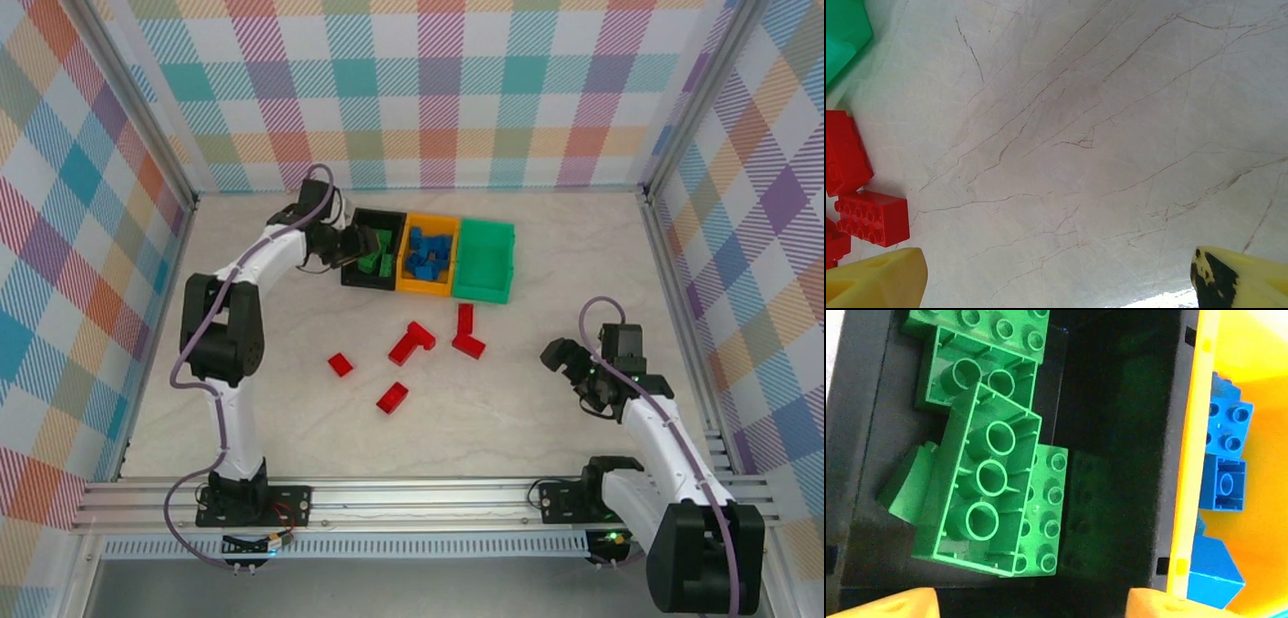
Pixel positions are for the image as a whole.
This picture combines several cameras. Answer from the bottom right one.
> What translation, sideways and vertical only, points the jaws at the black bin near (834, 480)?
0.044 metres left / 0.036 metres up
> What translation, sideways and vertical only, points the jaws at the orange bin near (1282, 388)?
0.152 metres right / 0.023 metres up
